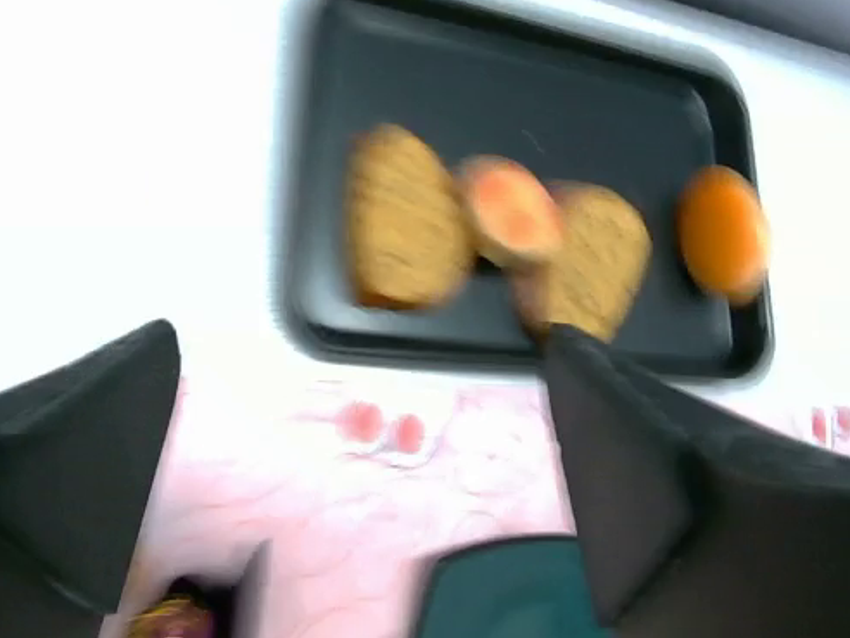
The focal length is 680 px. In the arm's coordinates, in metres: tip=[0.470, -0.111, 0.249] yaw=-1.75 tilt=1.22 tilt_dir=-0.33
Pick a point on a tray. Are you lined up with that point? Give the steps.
Tray: at (475, 80)
Where the gripper would land, going straight down: (220, 415)
Error right in the picture ≈ 0.149 m
Error up in the picture ≈ 0.220 m
Picture right, in the arm's axes = (cos(yaw), sin(yaw)) = (cos(-1.75), sin(-1.75)) = (-0.178, -0.984)
Picture up, in the arm's axes = (-sin(yaw), cos(yaw)) = (0.984, -0.178)
Move = error right × picture right + error up × picture up = 0.149 × (-0.178, -0.984) + 0.220 × (0.984, -0.178) = (0.190, -0.186) m
Target = tip + move = (0.470, -0.111) + (0.190, -0.186) = (0.660, -0.297) m
Distance to move = √(0.190² + (-0.186)²) = 0.266 m
Lined up (within 0.02 m)? 0.266 ≥ 0.02, so no
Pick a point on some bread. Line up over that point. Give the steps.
Bread: at (410, 244)
Where the gripper would land, going straight down: (220, 415)
Error right in the picture ≈ 0.094 m
Error up in the picture ≈ 0.094 m
Picture right, in the arm's axes = (cos(yaw), sin(yaw)) = (cos(-1.75), sin(-1.75)) = (-0.178, -0.984)
Picture up, in the arm's axes = (-sin(yaw), cos(yaw)) = (0.984, -0.178)
Move = error right × picture right + error up × picture up = 0.094 × (-0.178, -0.984) + 0.094 × (0.984, -0.178) = (0.076, -0.109) m
Target = tip + move = (0.470, -0.111) + (0.076, -0.109) = (0.546, -0.220) m
Distance to move = √(0.076² + (-0.109)²) = 0.133 m
Already lined up (within 0.02 m)? 0.133 ≥ 0.02, so no
